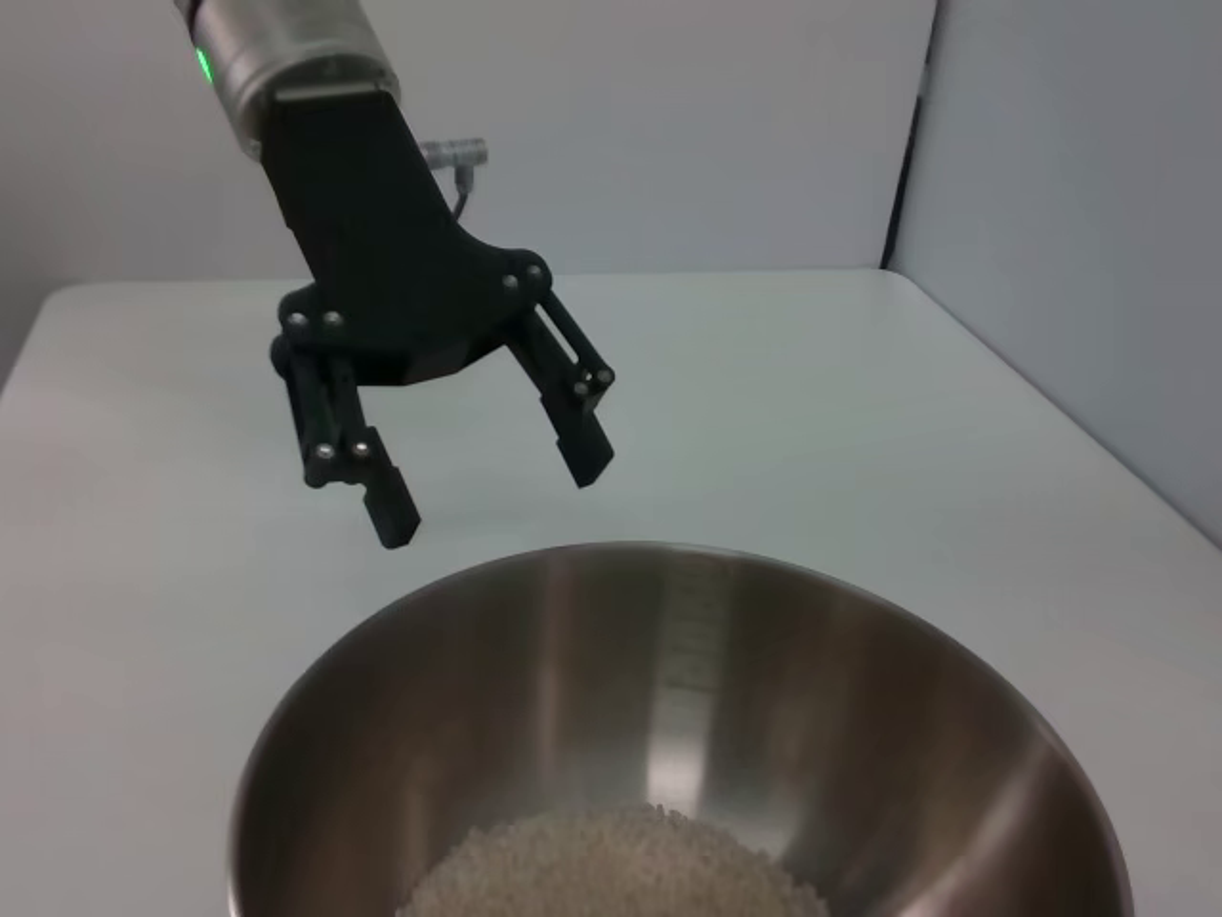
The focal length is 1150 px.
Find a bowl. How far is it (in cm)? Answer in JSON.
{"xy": [753, 696], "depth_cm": 39.0}
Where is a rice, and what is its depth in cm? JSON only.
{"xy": [646, 860], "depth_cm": 36.7}
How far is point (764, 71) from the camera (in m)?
0.790
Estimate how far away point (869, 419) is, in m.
0.679
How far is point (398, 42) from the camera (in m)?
0.725
